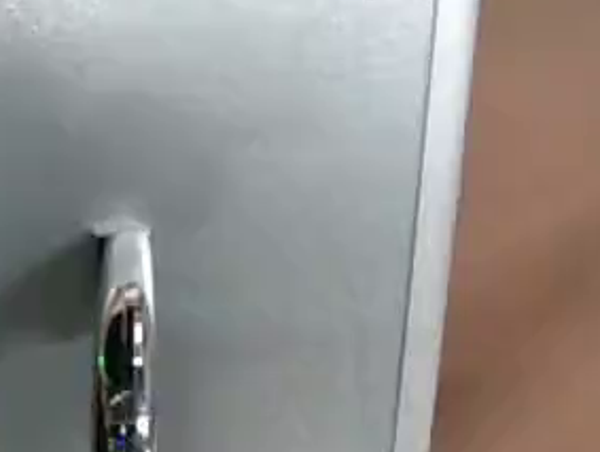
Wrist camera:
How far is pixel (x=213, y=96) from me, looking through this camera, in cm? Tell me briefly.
The distance between the lens and pixel (x=213, y=96) is 16.6 cm.
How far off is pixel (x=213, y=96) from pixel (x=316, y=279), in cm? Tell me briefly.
The actual distance between pixel (x=316, y=279) and pixel (x=213, y=96) is close to 4.7 cm.
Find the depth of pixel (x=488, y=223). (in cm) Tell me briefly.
The camera is separated from pixel (x=488, y=223) by 39.2 cm.
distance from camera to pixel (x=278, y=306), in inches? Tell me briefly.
The distance from the camera to pixel (x=278, y=306) is 7.2 in.
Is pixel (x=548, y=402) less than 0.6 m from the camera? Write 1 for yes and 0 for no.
1
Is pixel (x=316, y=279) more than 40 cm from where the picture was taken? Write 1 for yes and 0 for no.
0
